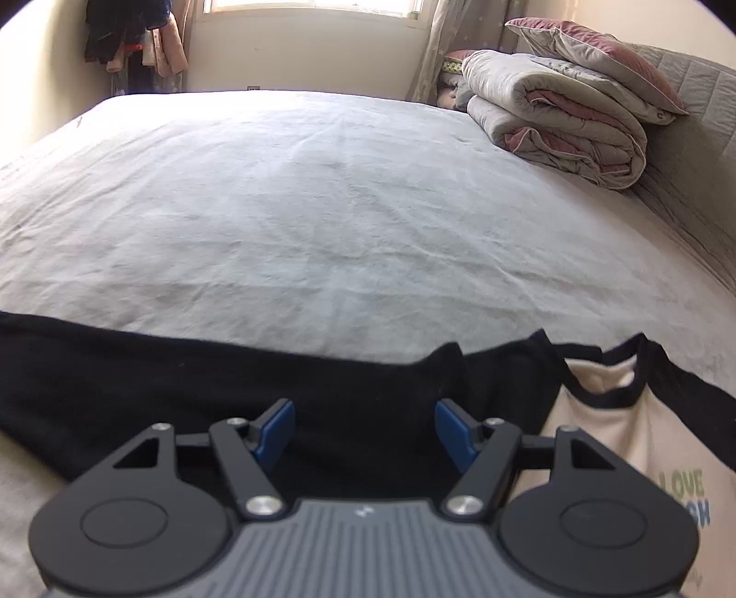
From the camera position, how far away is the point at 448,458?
173 mm

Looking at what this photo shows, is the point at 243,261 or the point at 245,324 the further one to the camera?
the point at 243,261

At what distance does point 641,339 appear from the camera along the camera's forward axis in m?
0.260

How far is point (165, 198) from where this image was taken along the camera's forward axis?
0.350 m

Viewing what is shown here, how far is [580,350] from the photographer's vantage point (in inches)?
10.00

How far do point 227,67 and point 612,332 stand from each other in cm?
243.0

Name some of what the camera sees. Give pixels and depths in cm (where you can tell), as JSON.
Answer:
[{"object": "wide bed", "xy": [321, 207], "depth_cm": 36.8}, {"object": "folded quilt", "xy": [566, 123], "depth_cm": 67.8}, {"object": "bright window", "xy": [314, 2]}]

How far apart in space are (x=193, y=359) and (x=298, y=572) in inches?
7.18

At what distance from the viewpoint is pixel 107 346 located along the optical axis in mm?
191

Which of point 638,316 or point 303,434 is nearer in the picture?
point 303,434

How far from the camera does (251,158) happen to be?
46.4 cm

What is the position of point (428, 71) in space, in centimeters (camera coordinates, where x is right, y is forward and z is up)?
(39.7, 166.3, 154.4)

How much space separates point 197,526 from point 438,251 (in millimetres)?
321

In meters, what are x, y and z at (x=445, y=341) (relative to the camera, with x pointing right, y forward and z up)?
(0.060, 0.247, -0.012)

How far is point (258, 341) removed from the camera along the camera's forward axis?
22.1cm

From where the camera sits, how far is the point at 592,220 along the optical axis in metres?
0.512

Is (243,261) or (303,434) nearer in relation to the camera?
(303,434)

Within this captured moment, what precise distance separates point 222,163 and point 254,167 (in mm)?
58
